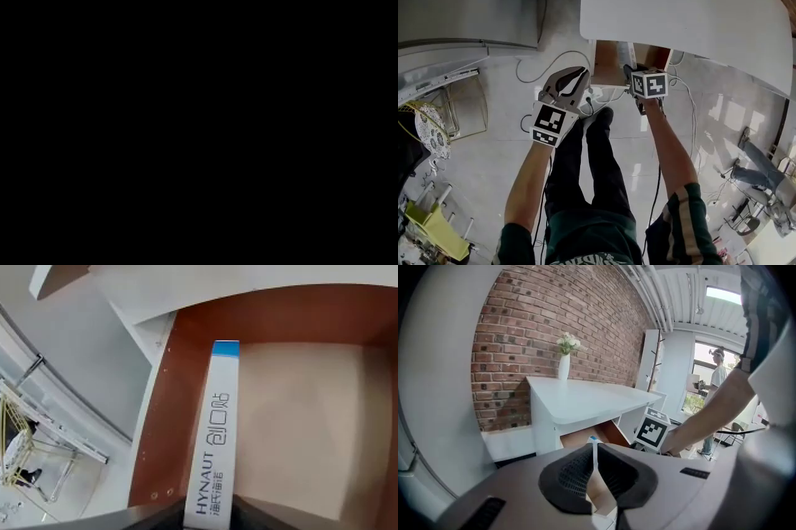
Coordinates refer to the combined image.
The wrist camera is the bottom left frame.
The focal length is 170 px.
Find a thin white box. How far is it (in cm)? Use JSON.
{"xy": [217, 425], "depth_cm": 10.3}
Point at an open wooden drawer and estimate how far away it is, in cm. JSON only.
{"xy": [315, 413], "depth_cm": 19.3}
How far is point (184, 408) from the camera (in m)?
0.262
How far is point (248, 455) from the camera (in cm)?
22.4
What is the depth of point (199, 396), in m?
0.290
